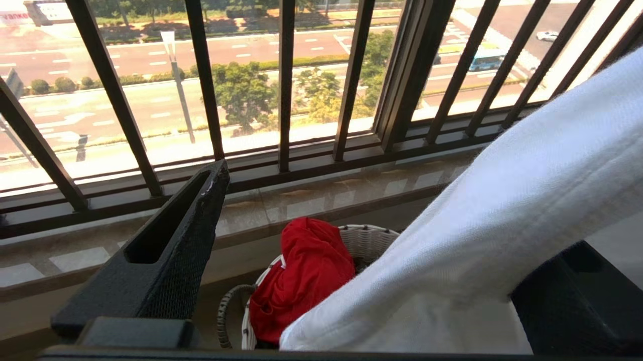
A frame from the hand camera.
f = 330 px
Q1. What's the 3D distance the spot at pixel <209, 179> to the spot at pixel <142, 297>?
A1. about 5.2 centimeters

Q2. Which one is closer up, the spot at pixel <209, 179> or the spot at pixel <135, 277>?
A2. the spot at pixel <135, 277>

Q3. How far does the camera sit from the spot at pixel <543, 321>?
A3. about 8.5 centimeters

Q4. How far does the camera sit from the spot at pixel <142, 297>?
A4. about 7.1 centimeters

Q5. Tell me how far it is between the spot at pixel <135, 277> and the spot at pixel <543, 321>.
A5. about 10.3 centimeters

